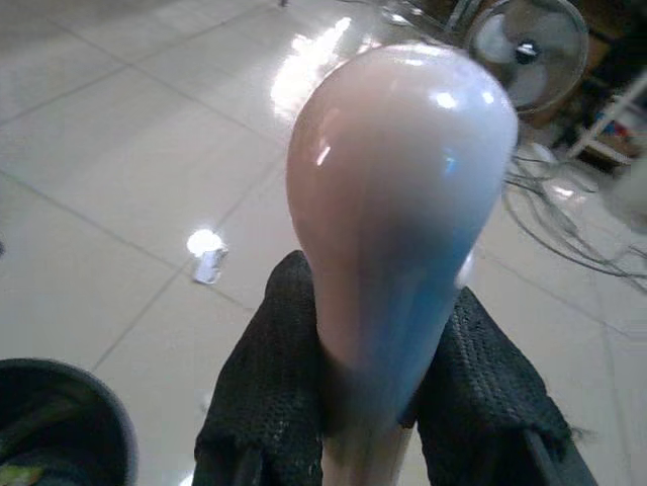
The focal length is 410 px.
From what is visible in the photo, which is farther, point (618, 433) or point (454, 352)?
point (618, 433)

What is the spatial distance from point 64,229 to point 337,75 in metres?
0.91

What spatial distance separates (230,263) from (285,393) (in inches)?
33.02

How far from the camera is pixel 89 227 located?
82.2 cm

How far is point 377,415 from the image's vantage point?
0.222 ft

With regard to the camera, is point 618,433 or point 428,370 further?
point 618,433

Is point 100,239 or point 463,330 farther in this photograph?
point 100,239

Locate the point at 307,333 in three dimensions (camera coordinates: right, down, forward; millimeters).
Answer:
(-3, 14, 65)

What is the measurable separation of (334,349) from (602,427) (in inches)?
45.04

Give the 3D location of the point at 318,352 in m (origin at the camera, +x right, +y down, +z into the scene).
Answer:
(-0.001, 0.017, 0.065)

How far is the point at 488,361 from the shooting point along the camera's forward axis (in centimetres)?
6.3

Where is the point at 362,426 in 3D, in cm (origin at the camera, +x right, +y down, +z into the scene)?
(0.6, 3.1, 7.0)

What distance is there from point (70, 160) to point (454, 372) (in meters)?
1.03

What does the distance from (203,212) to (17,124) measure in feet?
1.48

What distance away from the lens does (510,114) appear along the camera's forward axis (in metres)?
0.06

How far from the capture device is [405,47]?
0.203 feet

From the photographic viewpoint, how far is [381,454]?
0.08 m

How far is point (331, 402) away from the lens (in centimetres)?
6.9

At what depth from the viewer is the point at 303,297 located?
0.227 feet

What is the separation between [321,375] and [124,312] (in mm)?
774

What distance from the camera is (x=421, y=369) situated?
63 millimetres
